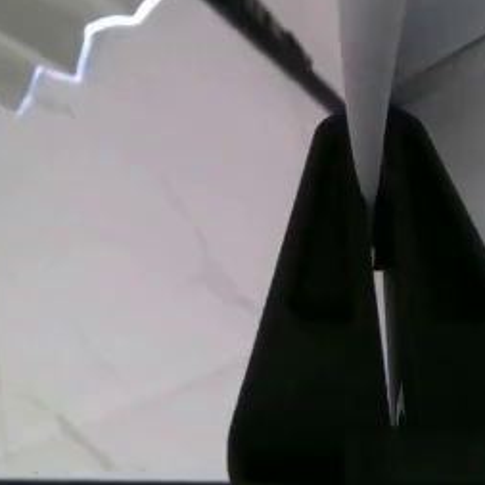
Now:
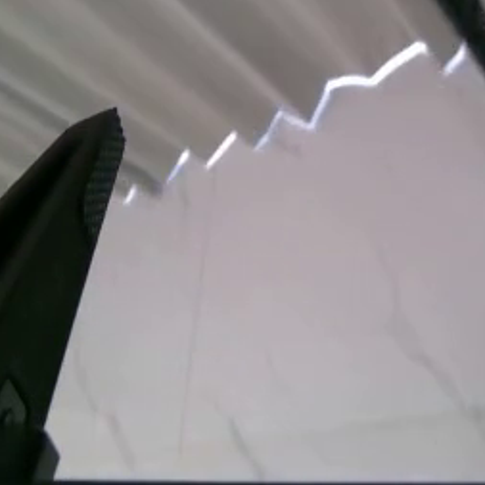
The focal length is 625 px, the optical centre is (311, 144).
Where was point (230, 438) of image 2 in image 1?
[61, 431]
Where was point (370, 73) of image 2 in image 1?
[132, 11]
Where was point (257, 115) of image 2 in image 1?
[12, 78]
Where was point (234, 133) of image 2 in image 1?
out of view
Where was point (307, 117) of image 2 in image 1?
[71, 69]
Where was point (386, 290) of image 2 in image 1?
[190, 241]
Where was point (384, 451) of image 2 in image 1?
[216, 399]
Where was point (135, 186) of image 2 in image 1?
out of view
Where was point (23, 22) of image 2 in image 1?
out of view
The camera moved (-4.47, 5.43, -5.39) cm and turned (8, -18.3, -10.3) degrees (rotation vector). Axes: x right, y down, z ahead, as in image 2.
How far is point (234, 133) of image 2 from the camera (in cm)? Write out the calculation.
Same point in image 1: out of view, so can't triangulate
Depth ≈ 178.1 cm
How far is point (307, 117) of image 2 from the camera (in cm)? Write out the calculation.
Same point in image 1: (71, 69)
Lens distortion: small
With the camera's turn undone = (71, 69) rotated by (-8, 18.3, 10.3) degrees = (290, 137)
Disparity in y = 137 − 117 = 20 px
Pixels from centre = 137 − 144 = -7 px
Depth = (focal length × move down − pixels from centre × move ahead) ÷ disparity = (625 × 5.43 − (-7) × (-5.39)) ÷ 20 = (3393.75 − 37.73) ÷ 20 = 3356.02 ÷ 20 = 167.8 cm
